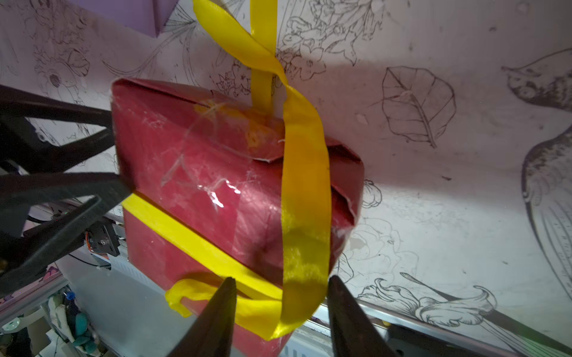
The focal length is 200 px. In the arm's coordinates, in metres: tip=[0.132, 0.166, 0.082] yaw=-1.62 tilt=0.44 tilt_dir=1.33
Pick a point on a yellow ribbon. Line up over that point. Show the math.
Yellow ribbon: pixel (271, 313)
Going straight down, the gripper lands at: (282, 289)
Gap right in the image ≈ -0.004 m
Gap up in the image ≈ -0.016 m
Image right, in the arm's axes = (cos(yaw), sin(yaw)) = (cos(-1.62), sin(-1.62)) = (-0.049, -0.999)
Image up, in the arm's axes = (-sin(yaw), cos(yaw)) = (0.999, -0.049)
Move = gap right · image right + gap up · image up = -0.004 · (-0.049, -0.999) + (-0.016) · (0.999, -0.049) = (-0.016, 0.005) m
Target = tip + move = (0.132, 0.166) + (-0.016, 0.005) = (0.116, 0.171) m
Distance to move = √((-0.016)² + 0.005²) = 0.017 m
Lined up before the move (within 0.02 m)? 0.017 < 0.02, so yes
